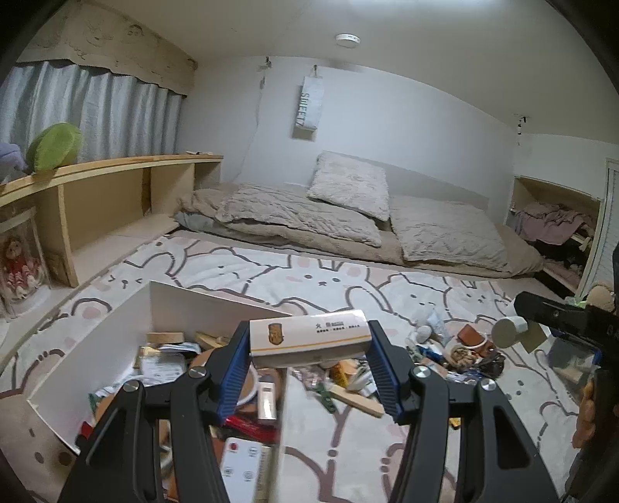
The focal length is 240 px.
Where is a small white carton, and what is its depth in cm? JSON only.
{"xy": [309, 339], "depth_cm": 10.5}
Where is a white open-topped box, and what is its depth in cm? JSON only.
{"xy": [128, 329], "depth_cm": 28.7}
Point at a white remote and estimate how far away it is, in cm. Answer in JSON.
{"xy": [242, 464], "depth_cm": 17.1}
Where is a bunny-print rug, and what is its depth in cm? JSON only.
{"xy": [309, 279], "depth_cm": 71.5}
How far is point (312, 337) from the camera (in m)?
0.105
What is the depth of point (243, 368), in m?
0.098
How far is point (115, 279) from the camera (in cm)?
46.5
